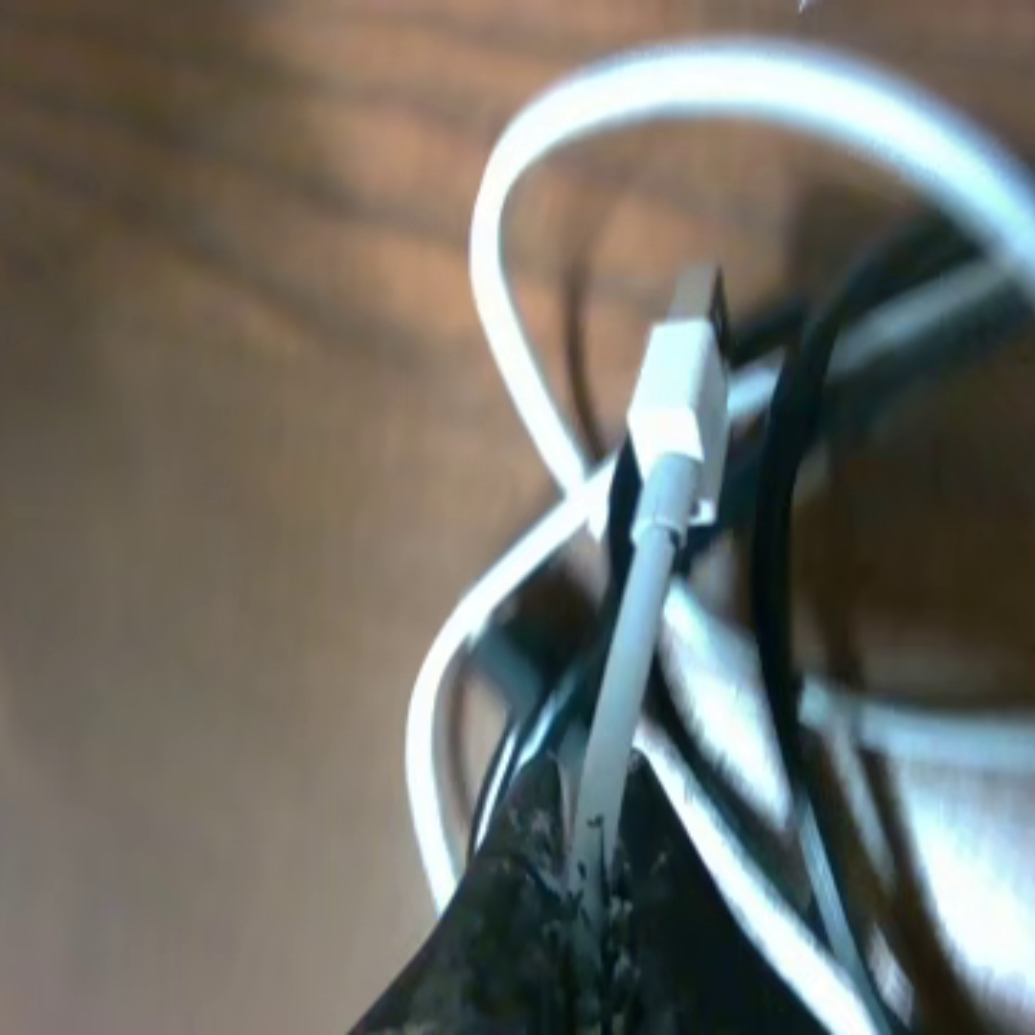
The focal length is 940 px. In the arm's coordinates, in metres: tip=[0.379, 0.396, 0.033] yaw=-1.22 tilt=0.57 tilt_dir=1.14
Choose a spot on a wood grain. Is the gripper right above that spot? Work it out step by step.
Wood grain: at (64, 288)
Going straight down, the gripper lands at: (677, 756)
Gap right in the picture: about -0.117 m
Gap up in the picture: about 0.073 m
Picture right, in the arm's axes = (cos(yaw), sin(yaw)) = (cos(-1.22), sin(-1.22)) = (0.344, -0.939)
Picture up, in the arm's axes = (-sin(yaw), cos(yaw)) = (0.939, 0.344)
Move = gap right * picture right + gap up * picture up = -0.117 * (0.344, -0.939) + 0.073 * (0.939, 0.344) = (0.028, 0.135) m
Target = tip + move = (0.379, 0.396) + (0.028, 0.135) = (0.407, 0.531) m
Distance to move = sqrt(0.028^2 + 0.135^2) = 0.138 m
Lined up (within 0.02 m)? 0.138 >= 0.02, so no
